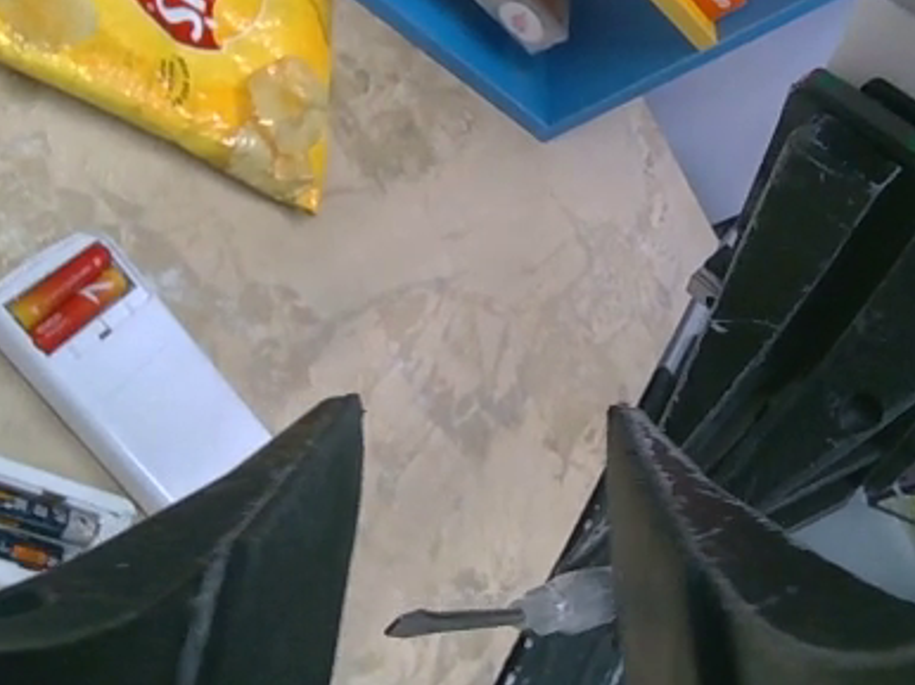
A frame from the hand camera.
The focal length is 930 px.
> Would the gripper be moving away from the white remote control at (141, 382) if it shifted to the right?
Yes.
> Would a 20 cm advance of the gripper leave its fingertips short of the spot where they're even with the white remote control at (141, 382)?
No.
